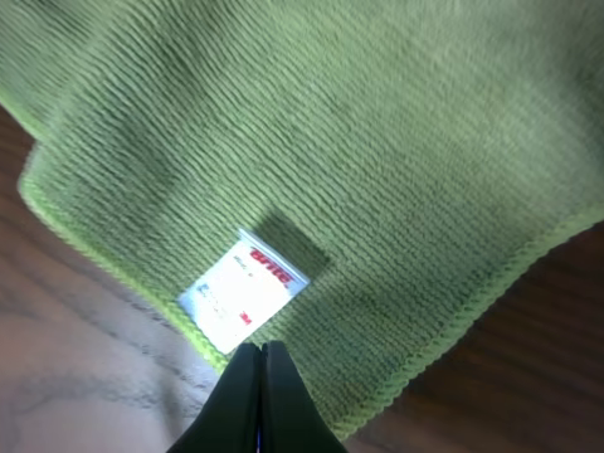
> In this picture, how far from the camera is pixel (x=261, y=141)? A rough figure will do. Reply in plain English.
Maybe 10 cm.
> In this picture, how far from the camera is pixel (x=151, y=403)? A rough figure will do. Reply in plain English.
Maybe 12 cm.
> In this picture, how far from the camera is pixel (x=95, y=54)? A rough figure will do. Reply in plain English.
Maybe 10 cm.
